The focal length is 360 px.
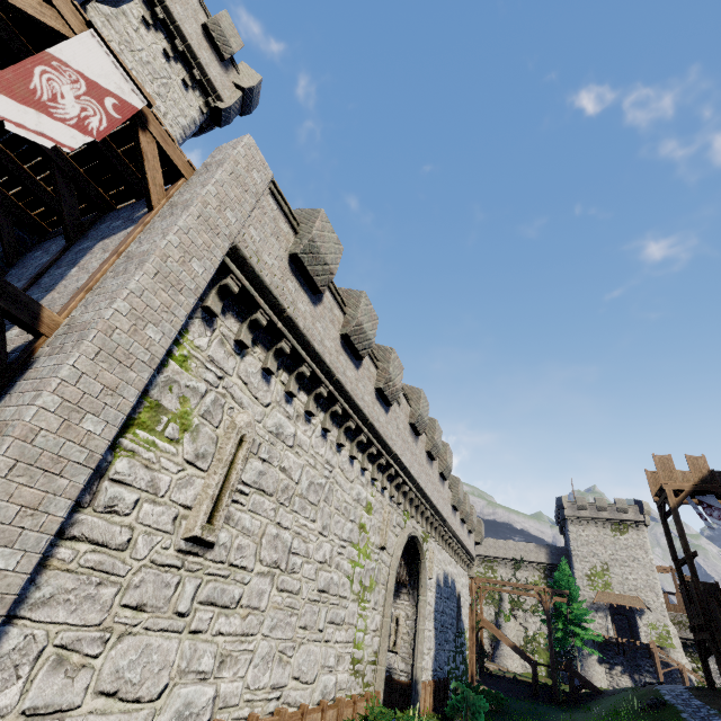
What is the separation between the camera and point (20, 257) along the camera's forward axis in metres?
9.24

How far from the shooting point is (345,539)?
36.4 ft

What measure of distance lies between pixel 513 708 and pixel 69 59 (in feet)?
116

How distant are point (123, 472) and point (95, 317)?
2260 mm

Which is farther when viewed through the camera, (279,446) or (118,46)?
(118,46)

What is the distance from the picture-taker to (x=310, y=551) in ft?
30.7

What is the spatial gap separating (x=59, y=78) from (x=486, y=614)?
68.7 meters

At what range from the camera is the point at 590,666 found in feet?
146

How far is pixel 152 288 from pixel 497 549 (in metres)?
66.4

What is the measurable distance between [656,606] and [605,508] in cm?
1203

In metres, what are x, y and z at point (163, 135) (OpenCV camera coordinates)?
(-3.83, -4.38, 7.02)

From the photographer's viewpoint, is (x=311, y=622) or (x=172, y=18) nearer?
(x=311, y=622)

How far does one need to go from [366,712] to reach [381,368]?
1063cm

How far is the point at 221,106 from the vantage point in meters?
15.9

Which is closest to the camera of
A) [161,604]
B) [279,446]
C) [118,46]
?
[161,604]

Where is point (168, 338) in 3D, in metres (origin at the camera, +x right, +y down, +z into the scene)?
(-2.96, -0.34, 5.56)

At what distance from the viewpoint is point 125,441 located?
5328 millimetres

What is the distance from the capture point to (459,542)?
2473cm

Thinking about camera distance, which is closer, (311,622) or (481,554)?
(311,622)

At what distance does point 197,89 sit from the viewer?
15.3m

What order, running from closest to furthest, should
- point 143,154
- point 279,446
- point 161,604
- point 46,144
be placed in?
1. point 46,144
2. point 161,604
3. point 143,154
4. point 279,446

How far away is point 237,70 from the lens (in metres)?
17.1

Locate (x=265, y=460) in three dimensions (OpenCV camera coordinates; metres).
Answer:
(-2.14, 2.24, 8.09)
